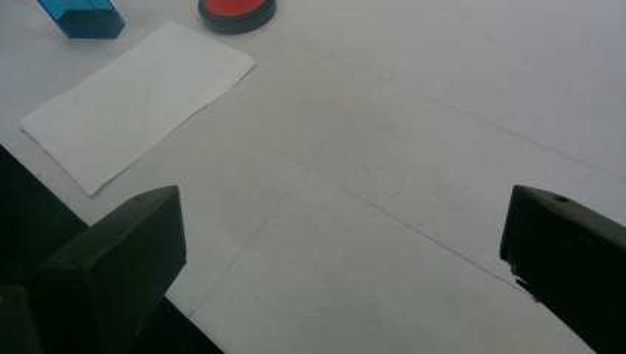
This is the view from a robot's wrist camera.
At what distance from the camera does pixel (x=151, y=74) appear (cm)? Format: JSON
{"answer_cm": 25.8}
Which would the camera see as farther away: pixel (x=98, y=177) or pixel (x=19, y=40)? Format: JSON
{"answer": "pixel (x=19, y=40)"}
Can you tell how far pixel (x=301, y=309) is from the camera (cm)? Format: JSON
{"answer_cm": 16.4}
